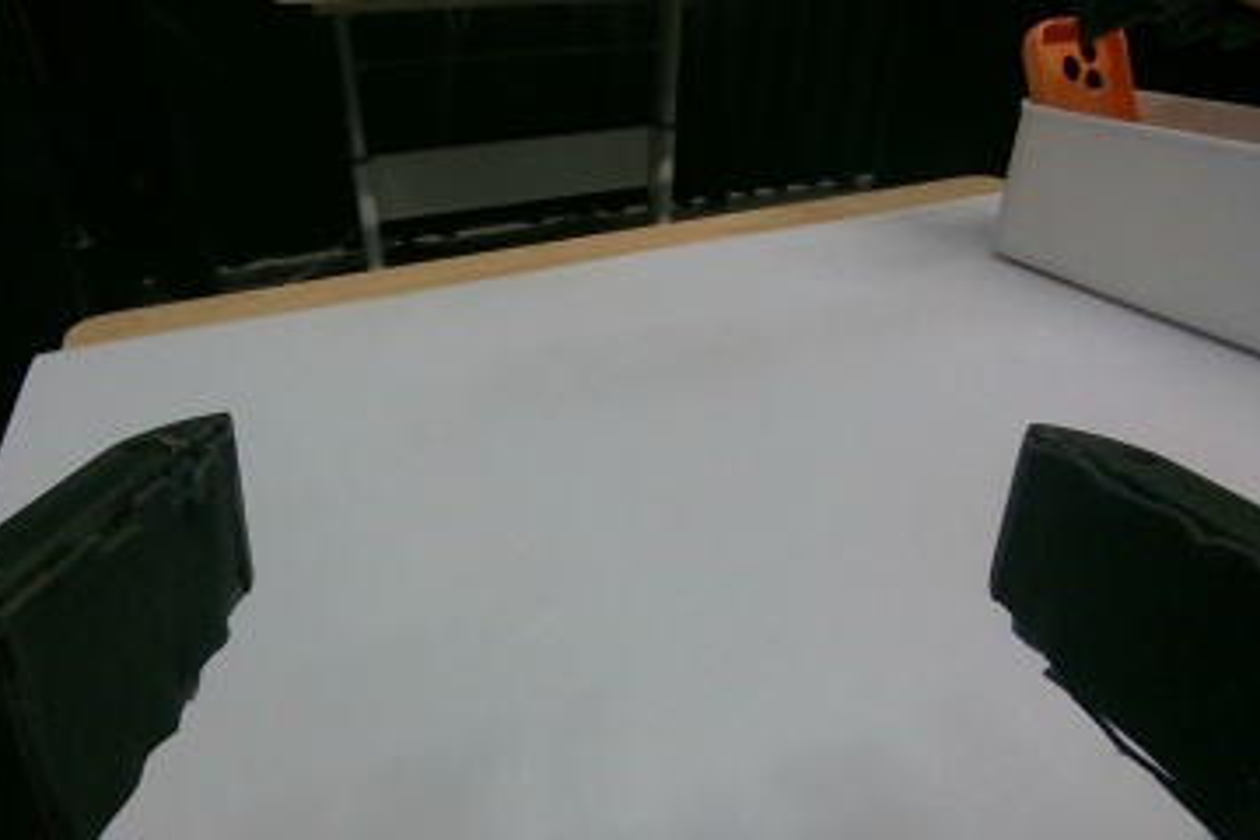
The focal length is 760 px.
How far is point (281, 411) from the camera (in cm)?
35.0
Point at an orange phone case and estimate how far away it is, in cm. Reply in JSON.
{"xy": [1076, 75], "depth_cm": 46.9}
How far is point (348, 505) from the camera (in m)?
0.292
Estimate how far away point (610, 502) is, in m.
0.292
